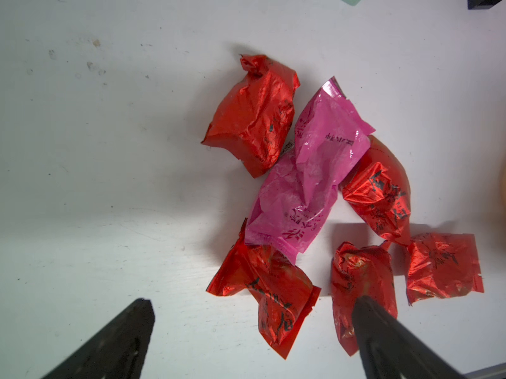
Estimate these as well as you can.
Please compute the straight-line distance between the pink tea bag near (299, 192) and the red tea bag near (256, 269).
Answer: 5.7 cm
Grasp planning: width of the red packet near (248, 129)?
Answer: 5.3 cm
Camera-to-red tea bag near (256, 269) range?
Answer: 14.5 cm
